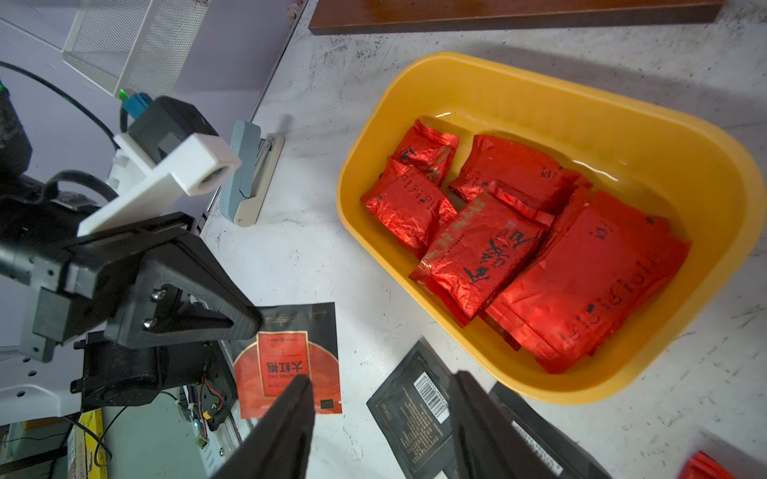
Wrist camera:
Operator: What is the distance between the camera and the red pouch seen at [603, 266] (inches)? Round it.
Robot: Around 6 inches.
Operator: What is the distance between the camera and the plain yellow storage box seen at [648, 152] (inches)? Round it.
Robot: Around 6 inches.
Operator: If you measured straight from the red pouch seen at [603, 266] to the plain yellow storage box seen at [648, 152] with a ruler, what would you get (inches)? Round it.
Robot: Just about 3 inches.
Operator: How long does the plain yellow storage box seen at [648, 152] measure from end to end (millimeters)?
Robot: Around 241 millimeters, longest side.
